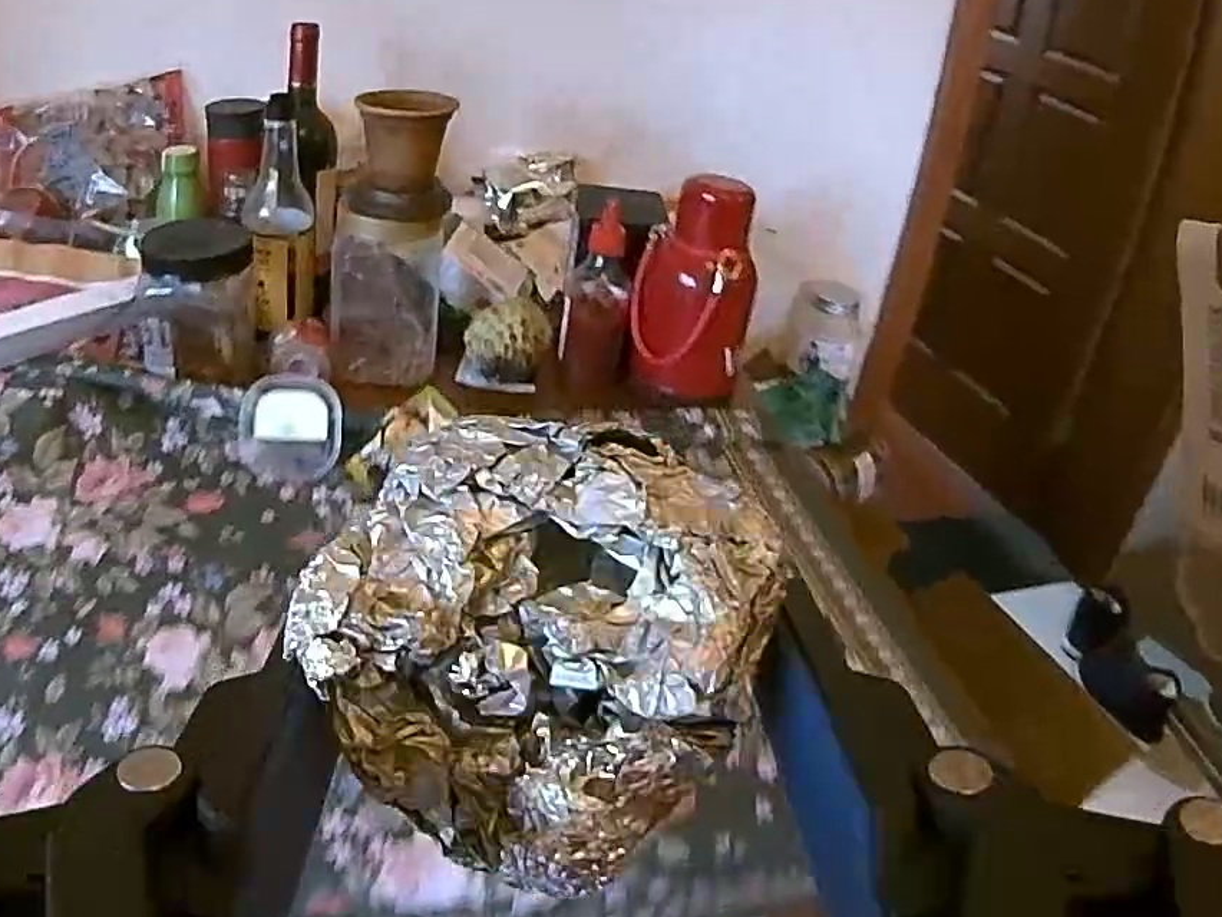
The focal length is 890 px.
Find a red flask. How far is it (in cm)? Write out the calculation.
Pixel: (694, 279)
Opposite edges: (674, 400), (715, 174)
Size in the image = √((715 − 674)² + (400 − 174)²) = 230 px
True size ≈ 19.3 cm
Distance from the camera = focal length × true size / size in the image = 890 × 19.3 / 230 = 74.7 cm
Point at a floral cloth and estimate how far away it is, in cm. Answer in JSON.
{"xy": [65, 557], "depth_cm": 51.1}
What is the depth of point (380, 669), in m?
0.09
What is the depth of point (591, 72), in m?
0.95
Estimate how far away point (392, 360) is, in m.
0.75
